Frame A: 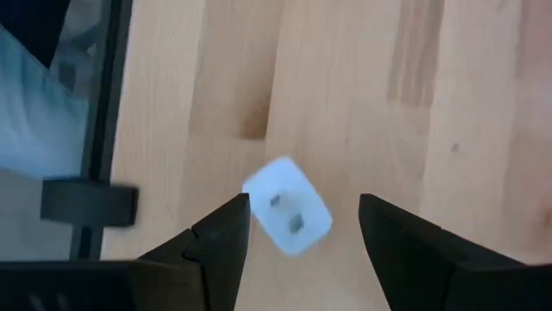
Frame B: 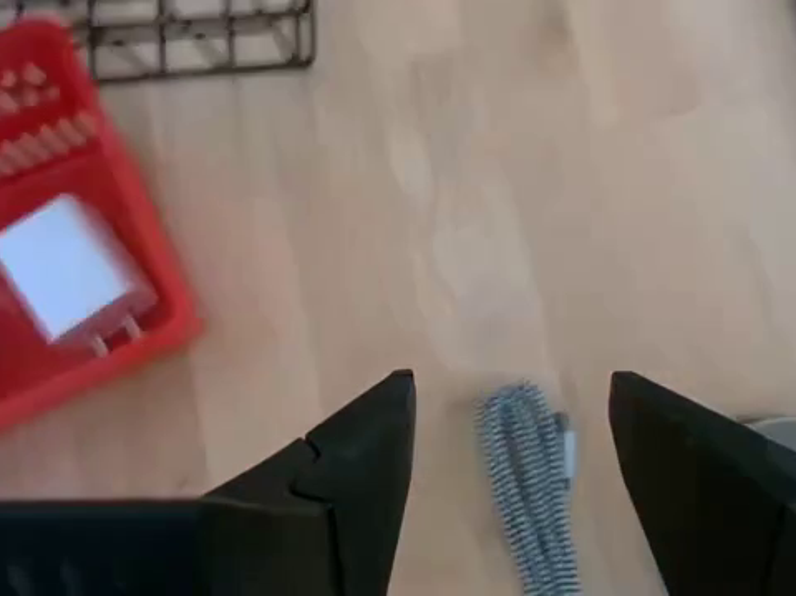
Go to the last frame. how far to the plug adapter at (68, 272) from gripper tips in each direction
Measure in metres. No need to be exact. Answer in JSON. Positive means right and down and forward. {"right_m": -0.15, "down_m": 0.00, "forward_m": 0.08}
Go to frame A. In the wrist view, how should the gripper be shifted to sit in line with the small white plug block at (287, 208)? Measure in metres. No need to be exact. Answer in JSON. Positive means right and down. {"right_m": 0.00, "down_m": 0.03}
